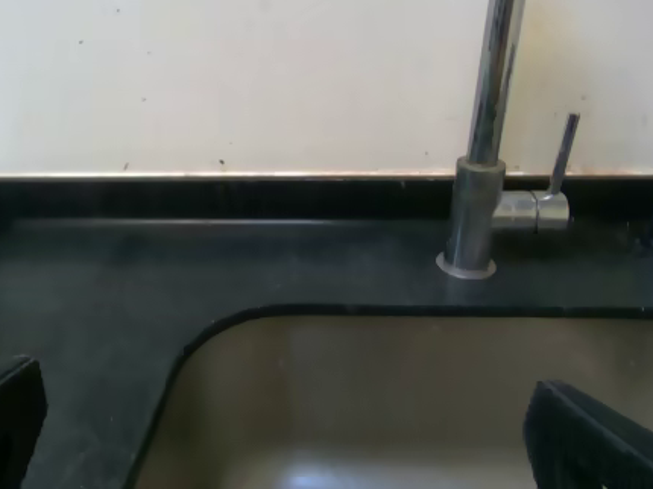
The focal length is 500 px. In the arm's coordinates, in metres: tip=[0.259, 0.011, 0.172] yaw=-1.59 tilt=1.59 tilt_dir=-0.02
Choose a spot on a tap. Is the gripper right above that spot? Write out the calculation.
Tap: pixel (492, 110)
Going straight down, the gripper lands: below the image
Gap right in the image ≈ 0.153 m
Gap up in the image ≈ 0.318 m
Image right, in the arm's axes = (cos(yaw), sin(yaw)) = (cos(-1.59), sin(-1.59)) = (-0.019, -1.000)
Image up, in the arm's axes = (-sin(yaw), cos(yaw)) = (1.000, -0.019)
Move = gap right × image right + gap up × image up = 0.153 × (-0.019, -1.000) + 0.318 × (1.000, -0.019) = (0.315, -0.159) m
Goal = tip + move = (0.259, 0.011) + (0.315, -0.159) = (0.574, -0.148) m
Distance to move = √(0.315² + (-0.159)²) = 0.353 m
Lined up (within 0.02 m)? 0.353 ≥ 0.02, so no
